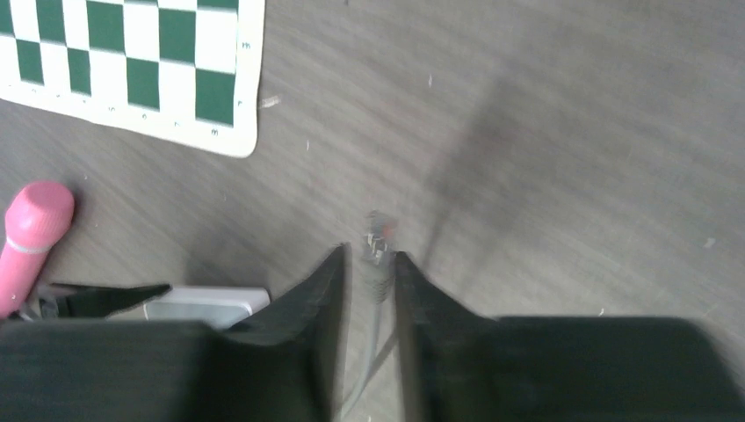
The approach depth from the fingertips to the grey plug at (379, 236) is about 56 millimetres.
To be in line with the grey plug at (379, 236), the fingertips should slide 6 millimetres to the right.
